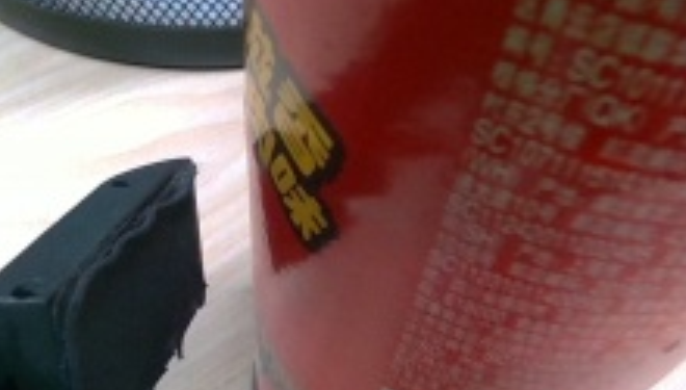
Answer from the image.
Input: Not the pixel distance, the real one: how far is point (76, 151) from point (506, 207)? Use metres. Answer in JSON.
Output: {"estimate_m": 0.165}
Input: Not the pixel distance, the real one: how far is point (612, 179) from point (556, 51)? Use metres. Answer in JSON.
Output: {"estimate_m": 0.012}
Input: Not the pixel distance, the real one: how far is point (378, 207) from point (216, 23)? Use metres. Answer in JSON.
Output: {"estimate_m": 0.159}
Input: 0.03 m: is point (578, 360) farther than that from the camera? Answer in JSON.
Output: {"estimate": true}
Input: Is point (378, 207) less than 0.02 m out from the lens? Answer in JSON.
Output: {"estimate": false}
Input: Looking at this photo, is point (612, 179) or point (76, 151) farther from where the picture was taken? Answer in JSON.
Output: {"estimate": "point (76, 151)"}
